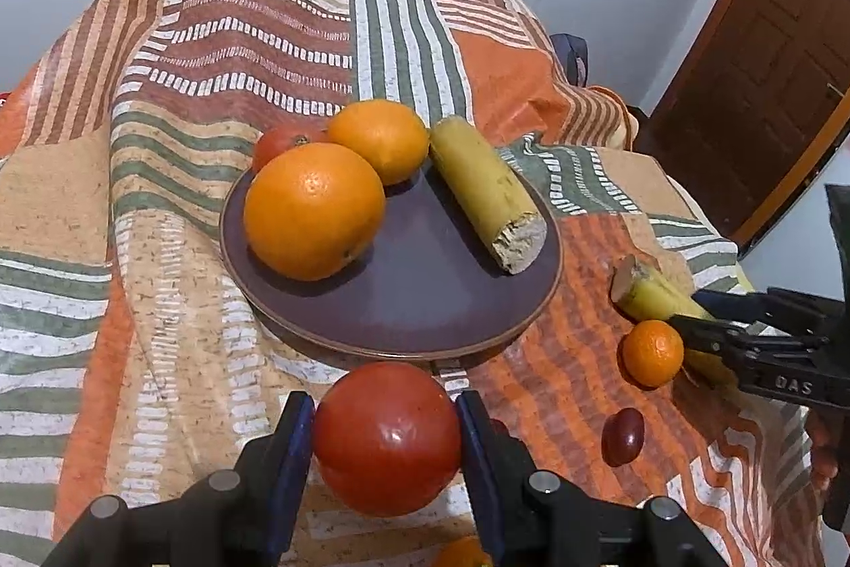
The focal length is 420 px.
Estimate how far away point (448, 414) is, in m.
0.107
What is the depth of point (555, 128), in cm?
35.7
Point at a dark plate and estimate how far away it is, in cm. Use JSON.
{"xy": [425, 295], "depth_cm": 20.7}
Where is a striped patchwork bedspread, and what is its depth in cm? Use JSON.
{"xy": [61, 341], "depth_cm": 16.5}
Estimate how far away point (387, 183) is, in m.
0.248
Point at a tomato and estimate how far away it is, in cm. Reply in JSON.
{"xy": [387, 429], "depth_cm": 9.8}
